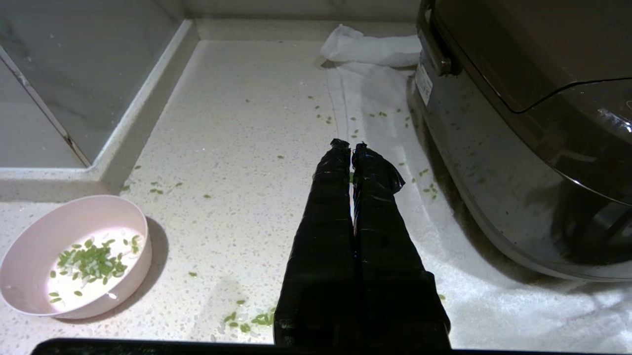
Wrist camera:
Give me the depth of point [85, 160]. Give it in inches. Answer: Its depth is about 13.5 inches.
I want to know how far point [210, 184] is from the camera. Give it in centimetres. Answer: Somewhere near 39.0 centimetres.
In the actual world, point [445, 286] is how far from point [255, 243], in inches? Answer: Somewhere around 7.7 inches.
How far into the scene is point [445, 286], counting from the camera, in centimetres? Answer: Point [445, 286] sits about 31.1 centimetres away.
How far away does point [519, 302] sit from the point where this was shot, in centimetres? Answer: Point [519, 302] sits about 30.2 centimetres away.
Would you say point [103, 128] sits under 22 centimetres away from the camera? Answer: nope
